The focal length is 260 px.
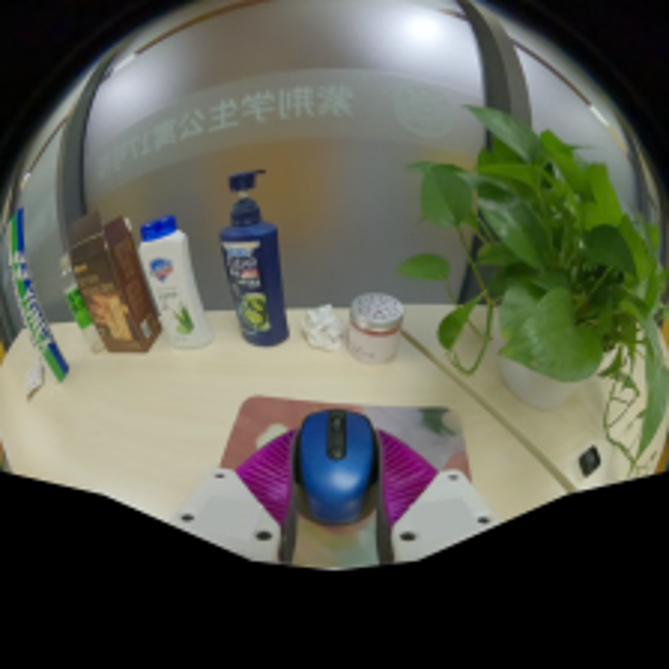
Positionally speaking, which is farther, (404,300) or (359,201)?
(404,300)

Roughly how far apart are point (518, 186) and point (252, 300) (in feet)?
1.07

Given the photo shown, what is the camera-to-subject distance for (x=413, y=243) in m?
0.47

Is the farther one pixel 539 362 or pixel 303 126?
pixel 303 126

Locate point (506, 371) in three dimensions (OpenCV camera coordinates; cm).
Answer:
(24.0, 5.4, 30.7)

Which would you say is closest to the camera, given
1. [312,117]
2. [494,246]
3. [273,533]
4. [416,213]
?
[273,533]

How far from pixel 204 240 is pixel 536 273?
53.5 centimetres

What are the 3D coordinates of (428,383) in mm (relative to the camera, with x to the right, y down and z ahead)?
(120, 64, 318)

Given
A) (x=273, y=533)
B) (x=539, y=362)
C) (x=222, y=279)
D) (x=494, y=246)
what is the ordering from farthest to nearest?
(x=222, y=279) > (x=494, y=246) > (x=539, y=362) > (x=273, y=533)

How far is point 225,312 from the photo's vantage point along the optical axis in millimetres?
446

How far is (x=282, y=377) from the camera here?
327mm

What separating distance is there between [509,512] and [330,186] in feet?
1.76

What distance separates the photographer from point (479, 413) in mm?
276

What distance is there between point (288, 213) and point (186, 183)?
21.9 cm

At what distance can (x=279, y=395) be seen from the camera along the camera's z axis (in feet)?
1.00

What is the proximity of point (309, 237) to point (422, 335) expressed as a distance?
0.882ft

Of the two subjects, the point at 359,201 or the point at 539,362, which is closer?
the point at 539,362

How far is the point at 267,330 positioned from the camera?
0.35 m

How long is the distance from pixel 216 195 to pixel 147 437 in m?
0.42

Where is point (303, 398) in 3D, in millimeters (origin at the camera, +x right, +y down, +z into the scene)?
(-38, 77, 301)

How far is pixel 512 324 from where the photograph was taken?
16.0 cm

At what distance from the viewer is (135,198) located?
0.37 meters

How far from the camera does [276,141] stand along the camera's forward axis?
1.149ft
